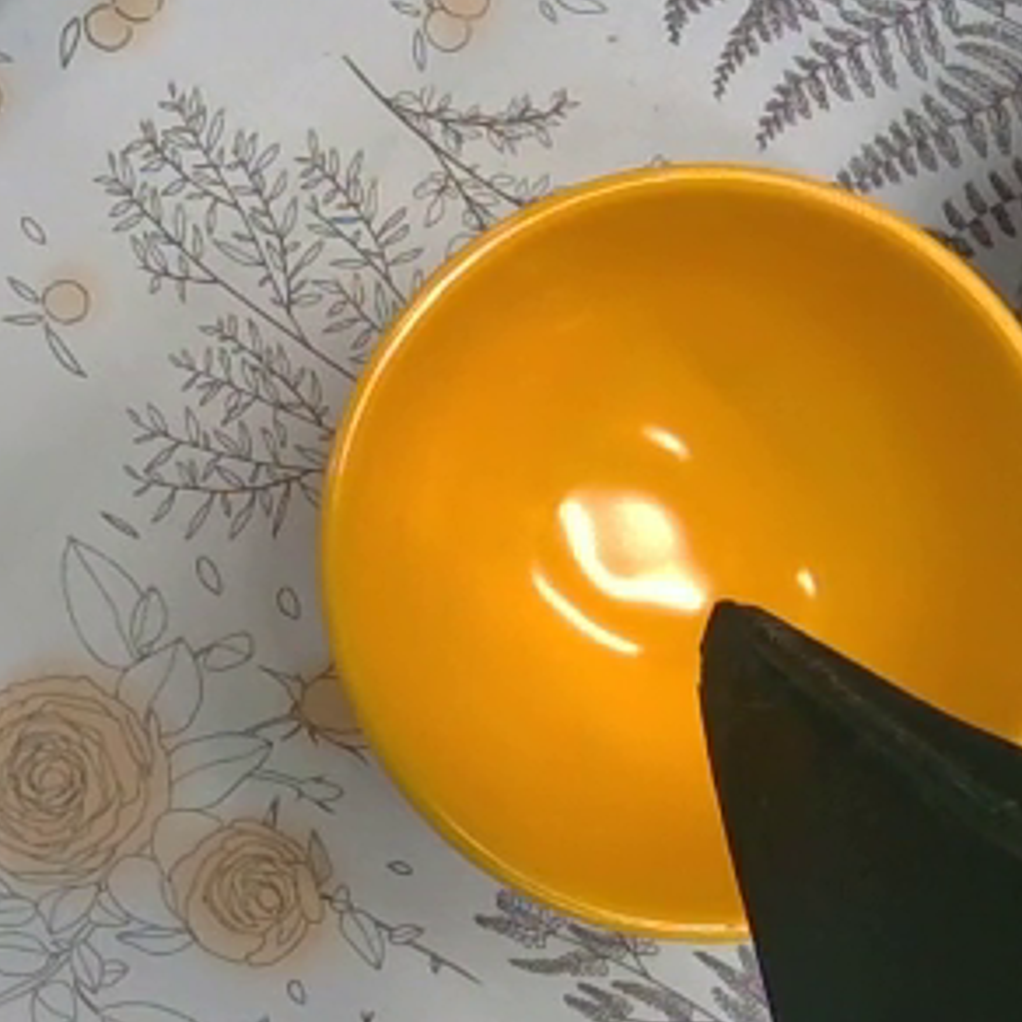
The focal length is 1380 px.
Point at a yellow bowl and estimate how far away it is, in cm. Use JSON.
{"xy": [691, 386], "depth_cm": 23.8}
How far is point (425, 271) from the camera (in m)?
0.255
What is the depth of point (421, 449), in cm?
22.3
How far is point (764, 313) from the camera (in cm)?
22.1
